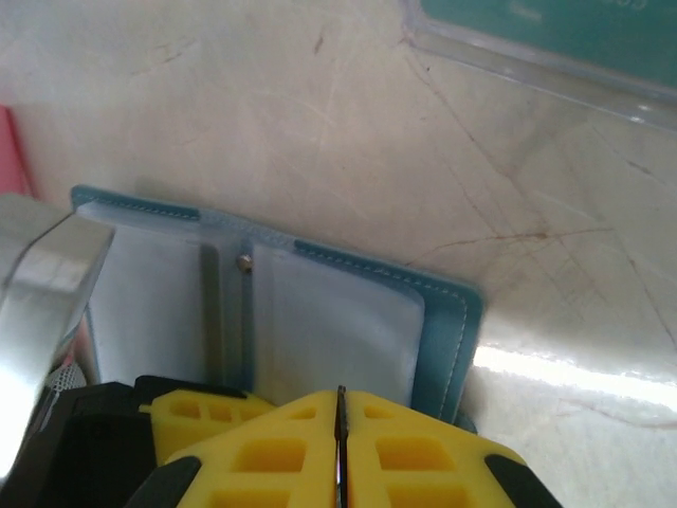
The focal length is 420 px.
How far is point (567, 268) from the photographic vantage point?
3.85 inches

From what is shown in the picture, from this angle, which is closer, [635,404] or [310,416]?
[310,416]

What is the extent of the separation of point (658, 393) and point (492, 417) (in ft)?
0.132

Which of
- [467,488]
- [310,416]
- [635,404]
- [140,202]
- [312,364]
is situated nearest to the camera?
[467,488]

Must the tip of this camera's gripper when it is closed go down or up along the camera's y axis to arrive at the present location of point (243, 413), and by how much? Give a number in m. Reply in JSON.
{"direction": "down", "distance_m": 0.019}

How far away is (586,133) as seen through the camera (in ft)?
0.290

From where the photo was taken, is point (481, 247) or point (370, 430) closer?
point (370, 430)

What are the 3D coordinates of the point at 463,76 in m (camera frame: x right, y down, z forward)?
(0.031, -0.042, 0.097)

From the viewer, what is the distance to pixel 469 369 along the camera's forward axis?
0.117 meters

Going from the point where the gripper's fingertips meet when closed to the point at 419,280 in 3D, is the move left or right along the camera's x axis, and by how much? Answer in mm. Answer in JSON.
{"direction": "right", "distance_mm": 22}

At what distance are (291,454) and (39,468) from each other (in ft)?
0.229

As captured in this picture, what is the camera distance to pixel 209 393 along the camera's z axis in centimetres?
14.7

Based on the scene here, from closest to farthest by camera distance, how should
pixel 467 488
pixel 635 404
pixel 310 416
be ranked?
pixel 467 488 → pixel 310 416 → pixel 635 404

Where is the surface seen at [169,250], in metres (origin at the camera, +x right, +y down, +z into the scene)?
(-0.053, -0.002, 0.133)

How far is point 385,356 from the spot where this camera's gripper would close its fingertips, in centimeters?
3.1

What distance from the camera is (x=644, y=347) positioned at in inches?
3.73

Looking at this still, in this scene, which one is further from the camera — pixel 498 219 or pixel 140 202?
pixel 140 202

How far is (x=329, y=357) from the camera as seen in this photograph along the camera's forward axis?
0.131 meters

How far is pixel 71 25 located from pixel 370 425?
0.179 m

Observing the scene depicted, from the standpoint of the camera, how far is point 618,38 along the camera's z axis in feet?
0.265

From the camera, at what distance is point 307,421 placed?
2.92 inches

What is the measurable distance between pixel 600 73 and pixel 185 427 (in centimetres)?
14.0

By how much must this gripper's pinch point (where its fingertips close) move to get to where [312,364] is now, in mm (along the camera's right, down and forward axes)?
(-8, 0, 42)

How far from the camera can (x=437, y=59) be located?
3.88 inches

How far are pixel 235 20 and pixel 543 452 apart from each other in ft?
0.498

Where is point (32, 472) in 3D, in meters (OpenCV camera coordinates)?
(-0.070, 0.051, 0.096)

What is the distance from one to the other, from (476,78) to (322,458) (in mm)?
86
